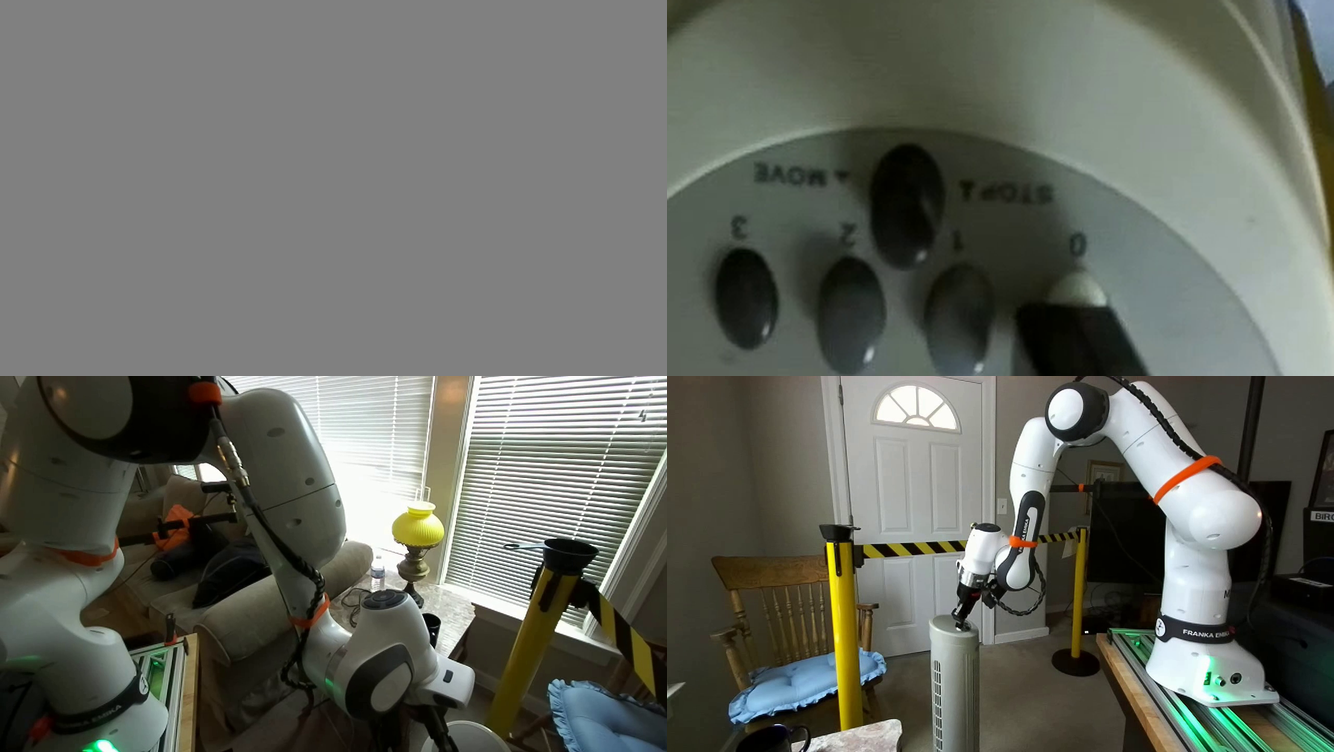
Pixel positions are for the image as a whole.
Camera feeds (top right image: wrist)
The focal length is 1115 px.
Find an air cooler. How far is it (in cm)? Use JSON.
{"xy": [927, 40], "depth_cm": 15.8}
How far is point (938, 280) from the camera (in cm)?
17.0
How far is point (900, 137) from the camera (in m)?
0.163
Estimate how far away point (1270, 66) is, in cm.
18.0
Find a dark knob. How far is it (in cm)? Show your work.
Location: (907, 207)
Endpoints: (906, 143), (906, 268)
Size in the image = 268 − 143 = 125 px
Real size ≈ 1.8 cm
Distance from the camera = focal length × real size / size in the image = 1115 × 1.8 / 125 = 16.1 cm
